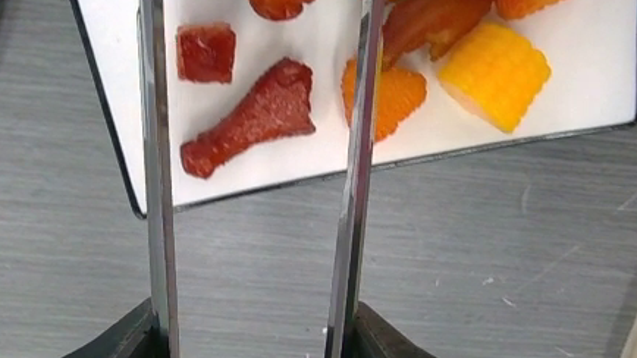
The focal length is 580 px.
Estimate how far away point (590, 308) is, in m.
0.298
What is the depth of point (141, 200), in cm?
24.5
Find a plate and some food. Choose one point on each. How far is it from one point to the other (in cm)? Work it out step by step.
Plate: pixel (96, 2), depth ≈ 22.0 cm
Food: pixel (270, 119), depth ≈ 22.5 cm
Gap across the image ≈ 8.0 cm
Depth gap = 22.5 - 22.0 = 0.5 cm
Total distance = √(gap across the image² + depth gap²) = √(8.0² + 0.5²) = 8.0 cm
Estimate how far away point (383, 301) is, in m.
0.296
